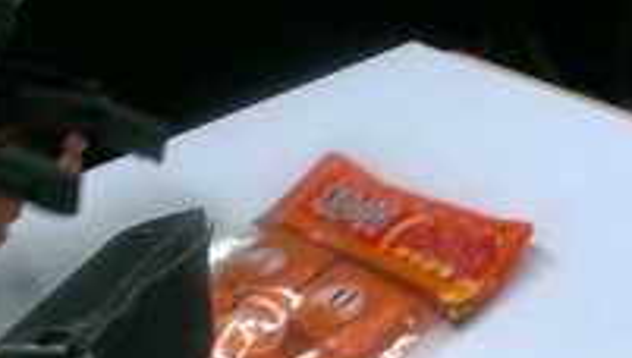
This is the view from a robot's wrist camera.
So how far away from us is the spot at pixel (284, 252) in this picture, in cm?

44.1 centimetres or so.

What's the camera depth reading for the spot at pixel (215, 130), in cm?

Approximately 66.4 centimetres.

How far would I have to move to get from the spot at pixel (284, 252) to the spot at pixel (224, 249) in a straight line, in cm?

About 6.1 centimetres, straight-line.

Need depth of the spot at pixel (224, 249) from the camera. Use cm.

Close to 48.5 centimetres.

